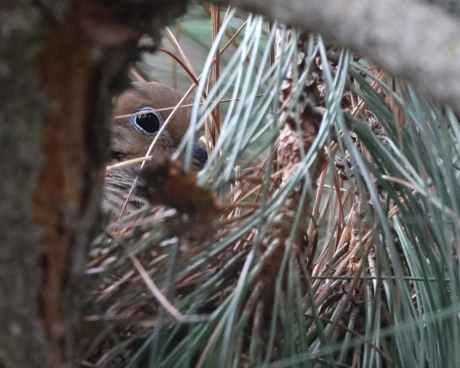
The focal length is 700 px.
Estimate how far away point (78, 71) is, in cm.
9.8
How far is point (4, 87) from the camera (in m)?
0.097
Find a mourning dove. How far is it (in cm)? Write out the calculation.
Position in the image: (140, 141)
Opposite edges: (110, 221), (165, 86)
Apparent span = √((165 - 110)² + (221 - 86)²) = 146 px
True span ≈ 4.4 cm
Depth = focal length · true span / apparent span = 700 · 4.4 / 146 = 21.1 cm
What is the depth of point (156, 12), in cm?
9.8
